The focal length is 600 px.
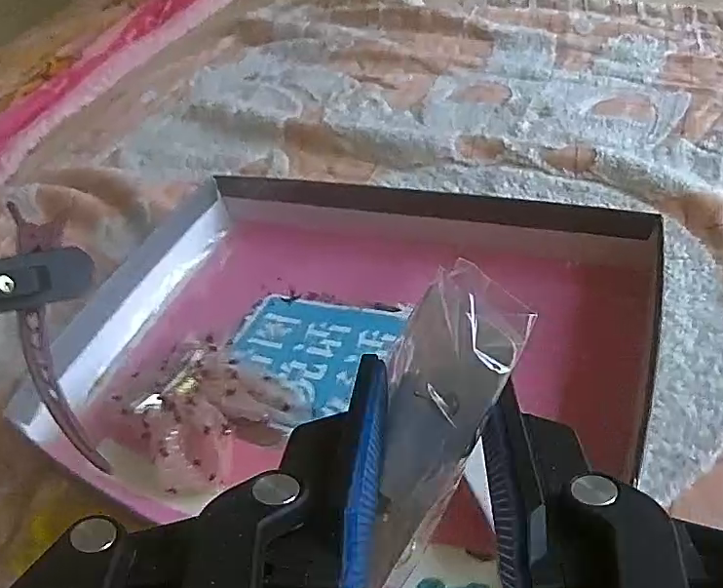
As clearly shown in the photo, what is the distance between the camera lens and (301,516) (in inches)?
3.16

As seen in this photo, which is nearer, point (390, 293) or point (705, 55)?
point (390, 293)

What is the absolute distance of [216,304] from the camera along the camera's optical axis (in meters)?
0.37

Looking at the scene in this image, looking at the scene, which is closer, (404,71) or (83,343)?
(83,343)

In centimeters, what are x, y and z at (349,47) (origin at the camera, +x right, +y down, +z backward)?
(-1.7, -26.4, -60.8)

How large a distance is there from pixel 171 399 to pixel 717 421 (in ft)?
0.84

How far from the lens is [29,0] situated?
81.06 inches

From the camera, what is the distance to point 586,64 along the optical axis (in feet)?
1.64

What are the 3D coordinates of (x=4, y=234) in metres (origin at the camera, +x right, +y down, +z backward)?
(-0.352, -0.047, -0.510)

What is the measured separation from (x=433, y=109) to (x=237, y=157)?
0.17m

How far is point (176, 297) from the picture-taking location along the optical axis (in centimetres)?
38.5

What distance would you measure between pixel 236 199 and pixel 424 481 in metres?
0.34

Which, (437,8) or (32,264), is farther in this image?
(437,8)

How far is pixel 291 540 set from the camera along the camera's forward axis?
0.253 ft

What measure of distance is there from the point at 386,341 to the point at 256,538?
0.791 feet

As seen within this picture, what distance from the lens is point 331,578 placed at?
6.9cm

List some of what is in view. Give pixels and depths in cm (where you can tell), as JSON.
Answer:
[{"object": "blue card", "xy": [322, 348], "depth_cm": 32.1}, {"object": "sheer dotted bow", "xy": [190, 407], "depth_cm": 27.7}, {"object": "small clear plastic packet", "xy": [453, 368]}]

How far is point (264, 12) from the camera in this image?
81.0cm
